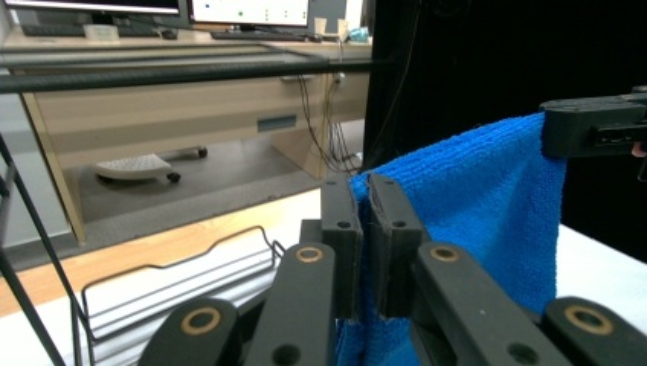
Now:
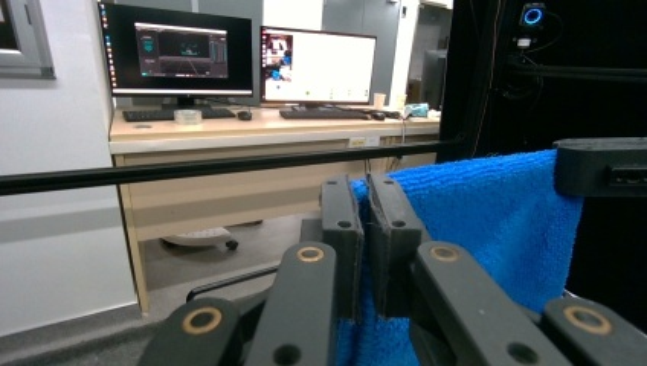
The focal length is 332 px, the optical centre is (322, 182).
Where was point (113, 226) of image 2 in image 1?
[28, 151]
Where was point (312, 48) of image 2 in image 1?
out of view
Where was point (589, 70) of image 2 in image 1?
out of view
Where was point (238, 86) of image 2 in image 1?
[162, 3]
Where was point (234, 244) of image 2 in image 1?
[176, 177]
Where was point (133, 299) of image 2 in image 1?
[66, 228]
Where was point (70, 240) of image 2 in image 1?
out of view
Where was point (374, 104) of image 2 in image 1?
[314, 28]
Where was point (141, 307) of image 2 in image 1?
[76, 236]
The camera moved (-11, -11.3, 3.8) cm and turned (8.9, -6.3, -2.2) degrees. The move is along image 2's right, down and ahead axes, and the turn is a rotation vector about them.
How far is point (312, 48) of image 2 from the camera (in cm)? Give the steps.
In image 1: out of view, so can't triangulate
Depth ≈ 162.0 cm
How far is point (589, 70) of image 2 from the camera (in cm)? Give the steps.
In image 1: out of view, so can't triangulate
Depth ≈ 112.0 cm
